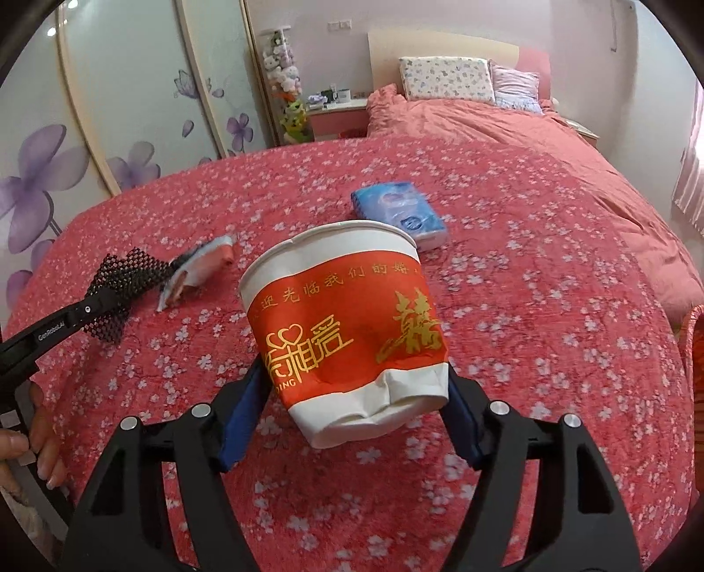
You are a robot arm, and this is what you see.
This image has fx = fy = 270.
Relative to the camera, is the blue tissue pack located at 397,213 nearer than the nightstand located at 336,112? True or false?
True

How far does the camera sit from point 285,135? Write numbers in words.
One hundred eighty-five centimetres

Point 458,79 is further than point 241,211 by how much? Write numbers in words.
One hundred seven centimetres

